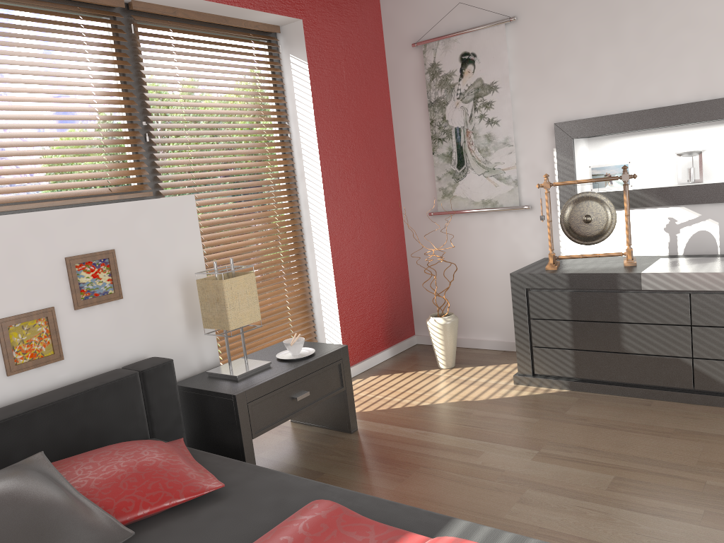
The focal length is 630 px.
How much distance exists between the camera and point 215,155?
3231 millimetres

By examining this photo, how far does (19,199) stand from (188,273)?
28.3 inches

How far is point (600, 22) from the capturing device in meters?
3.33

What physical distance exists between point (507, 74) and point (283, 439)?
2.40 metres

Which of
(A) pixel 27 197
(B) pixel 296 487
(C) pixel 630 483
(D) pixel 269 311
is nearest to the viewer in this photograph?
(B) pixel 296 487

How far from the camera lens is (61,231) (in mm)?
2317

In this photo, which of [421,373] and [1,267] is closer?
[1,267]

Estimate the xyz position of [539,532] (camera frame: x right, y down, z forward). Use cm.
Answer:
(57, 84, 201)

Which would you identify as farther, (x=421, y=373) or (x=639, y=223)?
(x=421, y=373)

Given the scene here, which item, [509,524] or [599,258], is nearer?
[509,524]

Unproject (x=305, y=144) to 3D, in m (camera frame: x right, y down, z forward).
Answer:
(-0.33, -0.74, 3.66)

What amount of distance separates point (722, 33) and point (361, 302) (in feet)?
7.80

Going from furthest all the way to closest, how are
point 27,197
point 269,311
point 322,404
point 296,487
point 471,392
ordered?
point 269,311 > point 471,392 > point 322,404 > point 27,197 > point 296,487

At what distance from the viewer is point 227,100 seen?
130 inches

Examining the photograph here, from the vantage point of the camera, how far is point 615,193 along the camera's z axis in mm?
3429

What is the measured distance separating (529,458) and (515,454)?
0.20 ft

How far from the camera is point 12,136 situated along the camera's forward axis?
244 cm

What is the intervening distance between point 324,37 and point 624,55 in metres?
1.66

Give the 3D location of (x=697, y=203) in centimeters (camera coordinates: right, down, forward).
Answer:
(171, -34, 320)

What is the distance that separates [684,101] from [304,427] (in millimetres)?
2519

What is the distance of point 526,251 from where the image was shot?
3.82 m

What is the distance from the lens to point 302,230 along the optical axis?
3.80 meters

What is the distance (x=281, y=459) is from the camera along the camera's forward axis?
9.12 feet
